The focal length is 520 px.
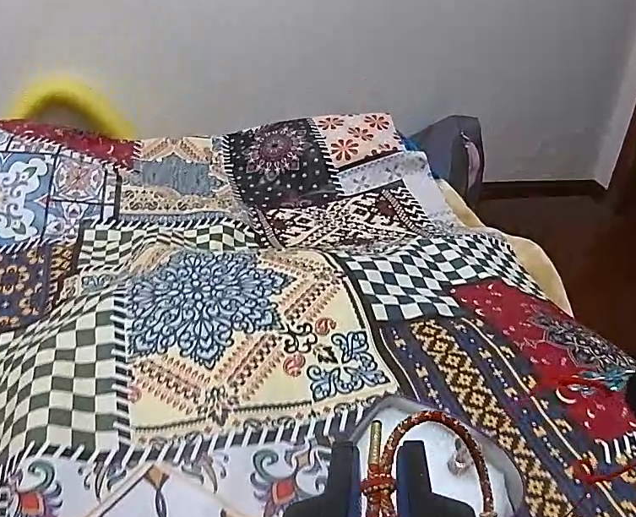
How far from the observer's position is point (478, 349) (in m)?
0.35

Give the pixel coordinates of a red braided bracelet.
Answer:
[376, 501]

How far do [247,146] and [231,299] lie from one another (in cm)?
47.2

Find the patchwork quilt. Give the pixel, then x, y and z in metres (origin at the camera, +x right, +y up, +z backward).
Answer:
(211, 307), at (-0.076, -0.033, -0.365)

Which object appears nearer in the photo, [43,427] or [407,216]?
[43,427]

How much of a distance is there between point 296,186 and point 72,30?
0.88m

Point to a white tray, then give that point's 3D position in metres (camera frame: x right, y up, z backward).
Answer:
[448,450], at (0.068, -0.102, -0.256)

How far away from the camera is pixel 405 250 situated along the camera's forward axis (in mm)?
482

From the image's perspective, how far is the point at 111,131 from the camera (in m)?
1.32

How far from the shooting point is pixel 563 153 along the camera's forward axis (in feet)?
6.42

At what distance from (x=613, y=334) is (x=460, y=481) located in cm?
143.9

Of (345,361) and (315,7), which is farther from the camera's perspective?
(315,7)

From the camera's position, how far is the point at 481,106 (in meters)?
1.70

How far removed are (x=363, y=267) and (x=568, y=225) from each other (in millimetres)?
1797

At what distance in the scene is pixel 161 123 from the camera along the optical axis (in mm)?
1376

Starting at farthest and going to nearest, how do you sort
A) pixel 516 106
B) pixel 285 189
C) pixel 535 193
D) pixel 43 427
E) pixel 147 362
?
pixel 535 193 > pixel 516 106 > pixel 285 189 > pixel 147 362 > pixel 43 427

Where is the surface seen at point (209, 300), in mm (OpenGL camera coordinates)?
(-79, -29, -370)

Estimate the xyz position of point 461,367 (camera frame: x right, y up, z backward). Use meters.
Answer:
(0.097, -0.073, -0.335)

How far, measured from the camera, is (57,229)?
20.94 inches

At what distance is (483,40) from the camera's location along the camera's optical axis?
1552mm
